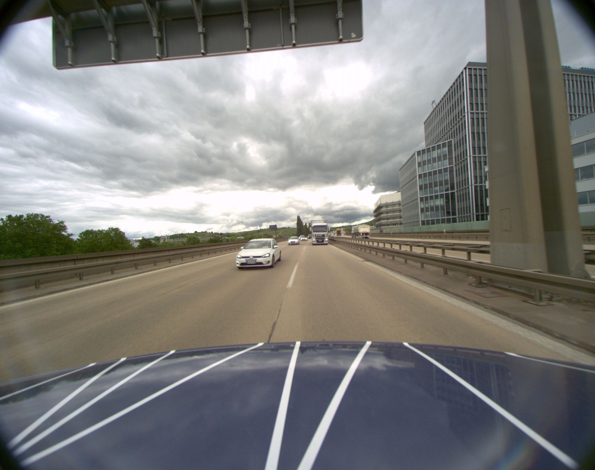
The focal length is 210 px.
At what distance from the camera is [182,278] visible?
908cm

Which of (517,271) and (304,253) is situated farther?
(304,253)

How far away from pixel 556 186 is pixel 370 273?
536 centimetres

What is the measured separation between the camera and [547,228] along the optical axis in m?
4.33

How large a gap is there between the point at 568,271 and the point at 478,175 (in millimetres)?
75637

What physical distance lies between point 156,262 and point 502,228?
48.1 feet

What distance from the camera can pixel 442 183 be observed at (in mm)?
71132

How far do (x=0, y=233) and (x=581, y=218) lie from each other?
97.6 metres

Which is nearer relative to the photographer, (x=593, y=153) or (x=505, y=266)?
(x=505, y=266)

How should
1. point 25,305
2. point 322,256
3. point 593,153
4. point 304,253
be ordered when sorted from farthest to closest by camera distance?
point 593,153, point 304,253, point 322,256, point 25,305

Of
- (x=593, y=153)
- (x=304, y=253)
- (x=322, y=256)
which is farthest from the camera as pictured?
(x=593, y=153)

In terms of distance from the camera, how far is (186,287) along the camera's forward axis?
288 inches

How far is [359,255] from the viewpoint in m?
14.4

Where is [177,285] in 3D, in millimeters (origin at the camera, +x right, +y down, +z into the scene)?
(-4473, 1773, 7719)

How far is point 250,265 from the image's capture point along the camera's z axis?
9.58m

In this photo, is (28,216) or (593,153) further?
(28,216)

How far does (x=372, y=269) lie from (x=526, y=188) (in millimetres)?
5885

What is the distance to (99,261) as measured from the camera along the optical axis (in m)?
10.0

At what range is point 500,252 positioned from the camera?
4734 mm

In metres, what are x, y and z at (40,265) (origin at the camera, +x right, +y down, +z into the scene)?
(-9.55, 1.06, 7.72)

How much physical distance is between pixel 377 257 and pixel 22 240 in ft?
282

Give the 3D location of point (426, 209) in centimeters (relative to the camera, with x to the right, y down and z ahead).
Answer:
(4611, -1009, 7520)

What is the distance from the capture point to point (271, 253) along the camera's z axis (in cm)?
1041
